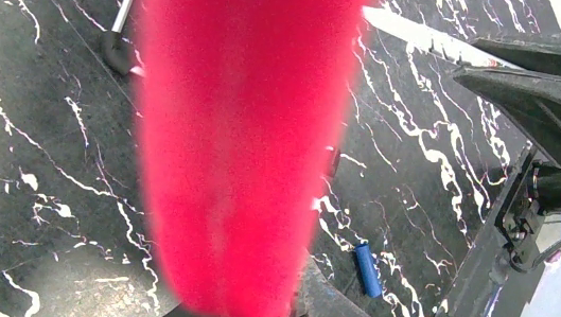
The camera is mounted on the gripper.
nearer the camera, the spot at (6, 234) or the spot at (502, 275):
The spot at (6, 234)
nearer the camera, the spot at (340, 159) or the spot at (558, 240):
The spot at (340, 159)
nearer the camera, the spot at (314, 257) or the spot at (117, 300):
The spot at (117, 300)
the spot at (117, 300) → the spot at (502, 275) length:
41.5 cm
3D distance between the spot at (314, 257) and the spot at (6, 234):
19.8 cm
